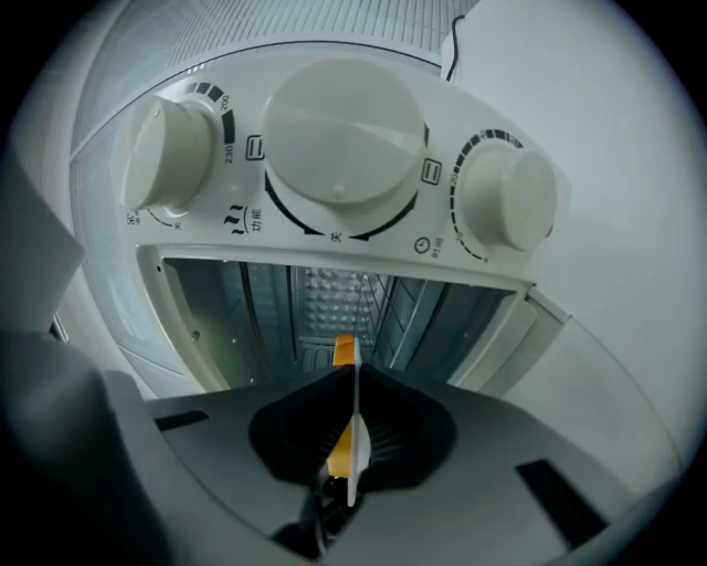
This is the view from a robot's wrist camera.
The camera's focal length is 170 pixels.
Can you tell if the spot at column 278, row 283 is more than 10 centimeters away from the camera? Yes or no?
Yes
